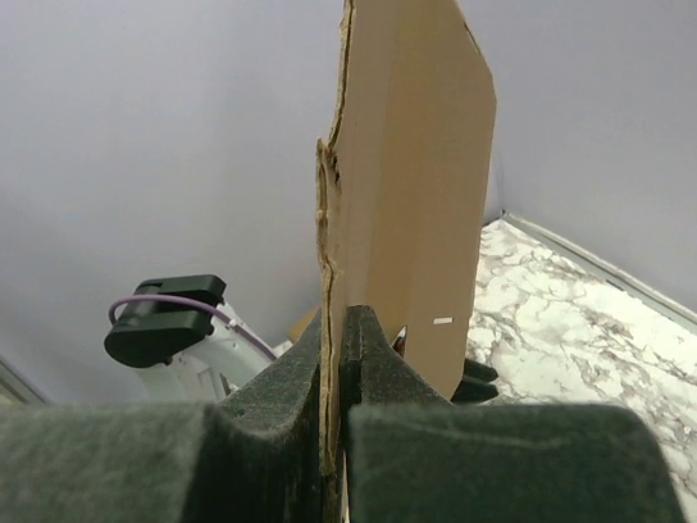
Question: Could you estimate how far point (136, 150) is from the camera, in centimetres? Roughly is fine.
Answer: roughly 83cm

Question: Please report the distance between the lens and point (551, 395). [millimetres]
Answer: roughly 772mm

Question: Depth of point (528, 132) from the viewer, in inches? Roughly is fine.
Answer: roughly 38in

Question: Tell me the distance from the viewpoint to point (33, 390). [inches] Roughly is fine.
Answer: roughly 38in

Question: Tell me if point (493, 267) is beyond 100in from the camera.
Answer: no

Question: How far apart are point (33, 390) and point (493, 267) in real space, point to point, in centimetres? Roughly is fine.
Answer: roughly 92cm

